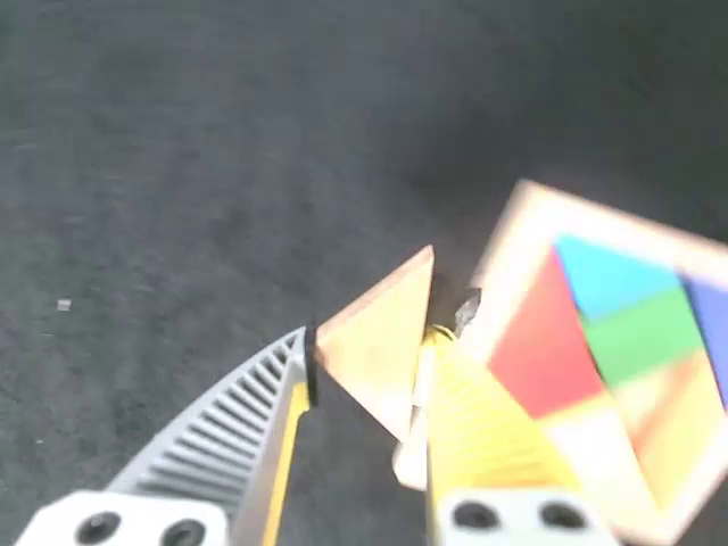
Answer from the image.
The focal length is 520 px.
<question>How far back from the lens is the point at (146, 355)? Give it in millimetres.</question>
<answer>184 millimetres</answer>
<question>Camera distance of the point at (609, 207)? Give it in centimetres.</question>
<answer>16.4 centimetres</answer>
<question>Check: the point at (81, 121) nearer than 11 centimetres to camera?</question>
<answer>No</answer>
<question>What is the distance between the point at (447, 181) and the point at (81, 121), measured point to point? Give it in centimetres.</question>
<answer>11.3 centimetres</answer>
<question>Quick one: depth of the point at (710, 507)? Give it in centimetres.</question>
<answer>20.9 centimetres</answer>
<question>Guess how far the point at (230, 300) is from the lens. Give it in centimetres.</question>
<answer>17.6 centimetres</answer>
